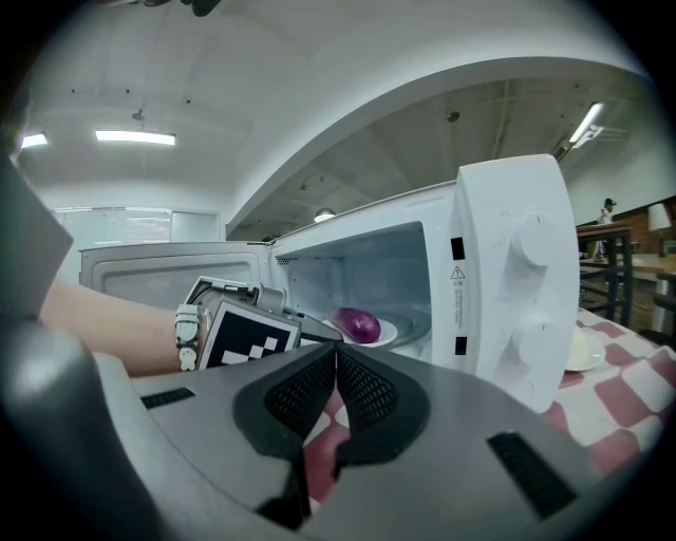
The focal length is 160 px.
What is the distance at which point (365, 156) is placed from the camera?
269.1cm

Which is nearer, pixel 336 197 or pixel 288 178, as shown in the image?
pixel 288 178

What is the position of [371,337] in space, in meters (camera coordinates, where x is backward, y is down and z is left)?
(-0.244, 0.112, -0.050)

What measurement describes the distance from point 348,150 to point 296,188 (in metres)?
1.50

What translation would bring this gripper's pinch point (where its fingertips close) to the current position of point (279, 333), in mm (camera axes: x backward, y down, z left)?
(-6, -3, 40)

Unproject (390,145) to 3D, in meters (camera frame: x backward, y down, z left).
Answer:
(-2.368, -2.199, -0.891)

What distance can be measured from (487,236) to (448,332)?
0.338 ft

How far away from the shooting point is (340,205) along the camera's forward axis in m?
4.22

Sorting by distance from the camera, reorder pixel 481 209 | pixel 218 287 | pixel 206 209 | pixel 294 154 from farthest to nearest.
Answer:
pixel 206 209 > pixel 294 154 > pixel 218 287 > pixel 481 209

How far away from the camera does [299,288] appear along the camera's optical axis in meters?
0.38

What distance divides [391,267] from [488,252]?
33.8cm

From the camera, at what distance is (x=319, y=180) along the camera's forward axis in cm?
329.5

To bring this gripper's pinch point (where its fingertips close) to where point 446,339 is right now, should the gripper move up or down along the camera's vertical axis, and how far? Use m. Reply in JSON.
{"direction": "down", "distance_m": 0.023}

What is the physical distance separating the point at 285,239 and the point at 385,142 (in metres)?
3.07

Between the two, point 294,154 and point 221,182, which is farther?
point 221,182

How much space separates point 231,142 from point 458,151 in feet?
14.05

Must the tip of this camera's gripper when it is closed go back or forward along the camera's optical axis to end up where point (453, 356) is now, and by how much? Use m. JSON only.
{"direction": "forward", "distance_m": 0.033}

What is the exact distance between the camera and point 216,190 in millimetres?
2483

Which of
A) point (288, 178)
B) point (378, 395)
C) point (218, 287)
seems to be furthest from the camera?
point (288, 178)

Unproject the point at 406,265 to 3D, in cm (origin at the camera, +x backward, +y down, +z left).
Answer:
(-41.2, -0.7, -17.7)

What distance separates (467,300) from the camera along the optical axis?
13.3 cm

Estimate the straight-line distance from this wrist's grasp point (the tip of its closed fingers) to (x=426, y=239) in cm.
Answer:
13.7

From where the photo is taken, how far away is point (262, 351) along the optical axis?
0.341ft

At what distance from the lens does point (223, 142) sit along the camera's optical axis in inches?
80.98

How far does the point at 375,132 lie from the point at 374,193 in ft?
6.37

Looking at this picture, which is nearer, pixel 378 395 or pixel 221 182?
pixel 378 395

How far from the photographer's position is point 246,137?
7.028ft
